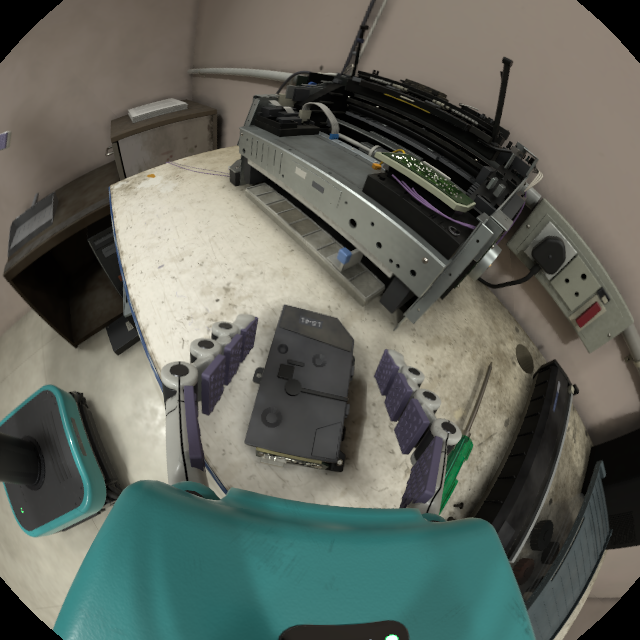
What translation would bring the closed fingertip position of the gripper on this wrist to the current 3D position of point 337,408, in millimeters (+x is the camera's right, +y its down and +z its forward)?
(13, 36, 10)

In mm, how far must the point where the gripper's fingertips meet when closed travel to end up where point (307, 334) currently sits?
35

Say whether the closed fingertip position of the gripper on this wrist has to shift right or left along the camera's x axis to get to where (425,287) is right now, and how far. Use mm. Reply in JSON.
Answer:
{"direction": "right", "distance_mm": 79}

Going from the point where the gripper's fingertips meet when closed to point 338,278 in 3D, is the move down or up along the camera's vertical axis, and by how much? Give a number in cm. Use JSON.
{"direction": "up", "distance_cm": 6.4}

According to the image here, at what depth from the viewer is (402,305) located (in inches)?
9.41

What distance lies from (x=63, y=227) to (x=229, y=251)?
790mm

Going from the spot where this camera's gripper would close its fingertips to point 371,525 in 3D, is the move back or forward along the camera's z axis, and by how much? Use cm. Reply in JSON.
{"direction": "back", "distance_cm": 11.1}

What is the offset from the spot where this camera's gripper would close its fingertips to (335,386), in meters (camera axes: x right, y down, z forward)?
(0.012, 0.023, 0.018)

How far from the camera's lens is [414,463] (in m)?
0.093

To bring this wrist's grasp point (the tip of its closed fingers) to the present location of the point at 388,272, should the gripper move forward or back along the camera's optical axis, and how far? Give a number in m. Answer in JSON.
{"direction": "forward", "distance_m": 0.052}

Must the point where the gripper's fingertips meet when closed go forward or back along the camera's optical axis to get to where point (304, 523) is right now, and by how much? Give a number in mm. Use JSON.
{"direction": "back", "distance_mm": 114}

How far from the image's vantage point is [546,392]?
187 mm

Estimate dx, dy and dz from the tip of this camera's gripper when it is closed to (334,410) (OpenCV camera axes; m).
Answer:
(0.011, 0.037, 0.008)

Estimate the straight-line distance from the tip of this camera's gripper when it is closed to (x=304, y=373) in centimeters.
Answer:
2.5

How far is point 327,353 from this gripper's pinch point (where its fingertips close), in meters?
0.030

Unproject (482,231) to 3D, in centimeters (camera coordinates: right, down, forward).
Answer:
(10.9, -5.9, 13.4)

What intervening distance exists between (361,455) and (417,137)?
0.348 metres

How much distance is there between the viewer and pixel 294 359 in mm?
170

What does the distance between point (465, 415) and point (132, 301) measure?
33.9cm

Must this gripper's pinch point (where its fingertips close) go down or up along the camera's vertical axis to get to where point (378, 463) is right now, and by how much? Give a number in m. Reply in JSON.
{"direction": "down", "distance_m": 0.087}
